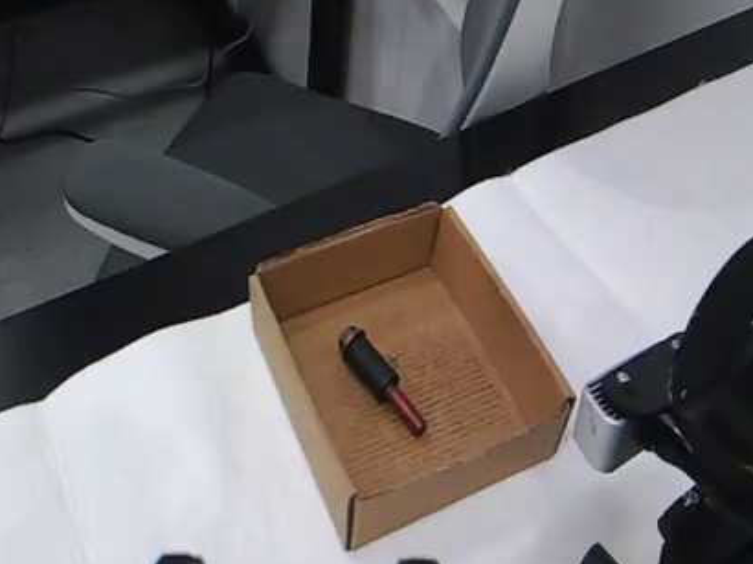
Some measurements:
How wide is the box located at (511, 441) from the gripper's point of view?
Somewhere near 14.8 cm.

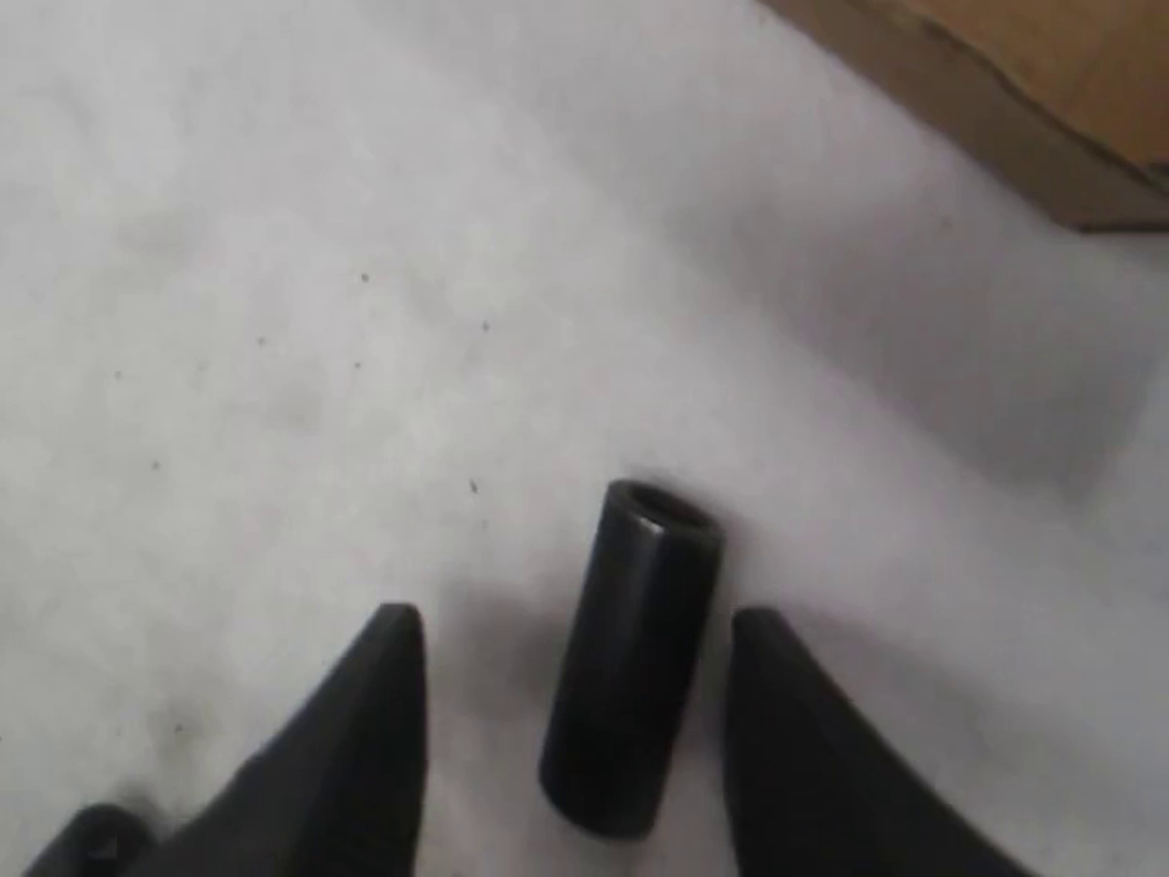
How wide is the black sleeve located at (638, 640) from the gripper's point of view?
Somewhere near 1.6 cm.

